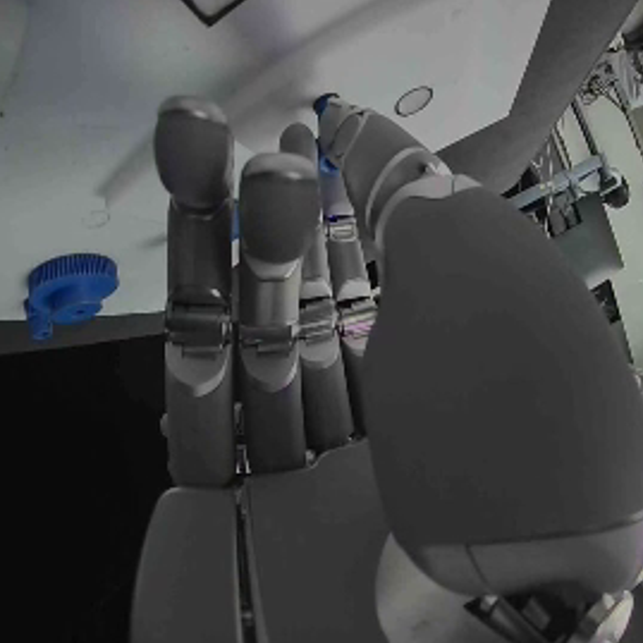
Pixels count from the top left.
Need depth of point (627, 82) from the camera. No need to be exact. 1.40m
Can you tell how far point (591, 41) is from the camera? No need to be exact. 0.14m
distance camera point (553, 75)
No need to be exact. 0.17m
